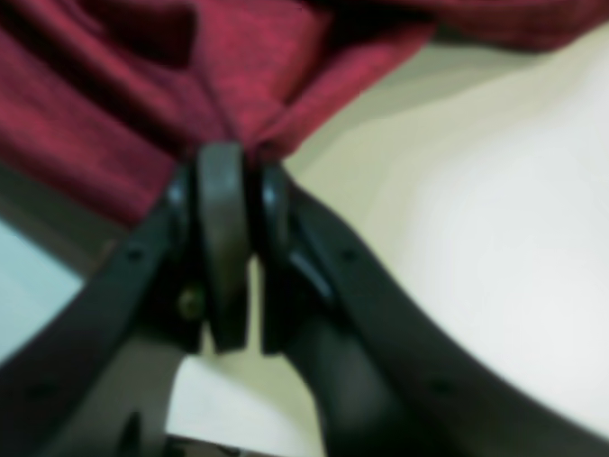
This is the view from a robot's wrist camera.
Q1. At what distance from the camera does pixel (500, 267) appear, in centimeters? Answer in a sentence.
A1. Seen from the camera, pixel (500, 267) lies at a depth of 17.4 cm.

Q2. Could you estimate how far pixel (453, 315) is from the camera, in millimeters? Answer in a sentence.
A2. Pixel (453, 315) is at a depth of 171 mm.

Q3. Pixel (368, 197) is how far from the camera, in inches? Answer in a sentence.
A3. Pixel (368, 197) appears at a camera distance of 6.7 in.

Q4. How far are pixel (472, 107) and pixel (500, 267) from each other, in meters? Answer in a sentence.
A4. Between pixel (472, 107) and pixel (500, 267), the distance is 0.055 m.

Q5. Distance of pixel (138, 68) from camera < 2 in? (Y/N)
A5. N

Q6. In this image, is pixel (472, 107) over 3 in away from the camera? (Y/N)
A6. Y

